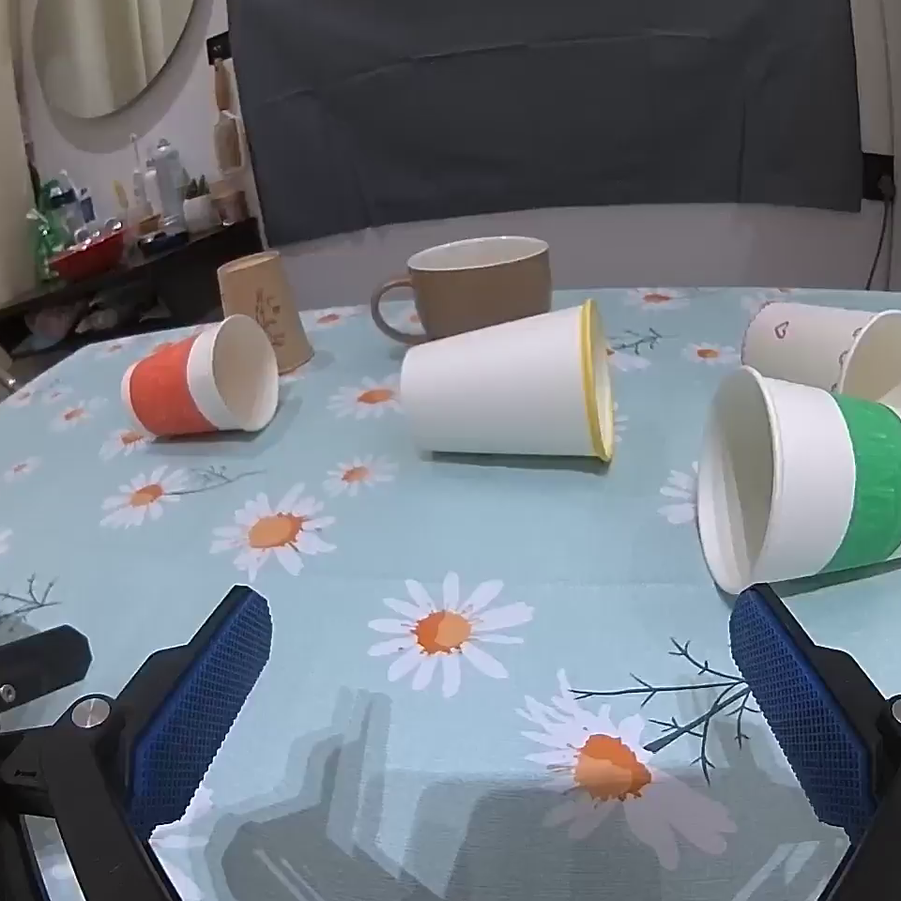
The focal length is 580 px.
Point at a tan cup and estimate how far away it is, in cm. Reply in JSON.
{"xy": [251, 285], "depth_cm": 39.0}
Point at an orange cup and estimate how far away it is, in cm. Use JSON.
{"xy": [215, 378], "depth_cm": 29.4}
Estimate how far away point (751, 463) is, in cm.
20.0
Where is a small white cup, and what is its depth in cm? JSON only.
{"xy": [857, 353], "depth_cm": 22.8}
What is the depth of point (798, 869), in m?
0.096
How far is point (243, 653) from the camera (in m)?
0.094
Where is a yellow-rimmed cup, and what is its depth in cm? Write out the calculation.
Location: (523, 387)
Edge pixels: (498, 325), (512, 454)
Apparent size = sqrt((512 - 498)**2 + (454 - 325)**2) = 130 px
Real size ~ 5.9 cm
Distance from the camera = focal length * real size / apparent size = 580 * 5.9 / 130 = 26.3 cm
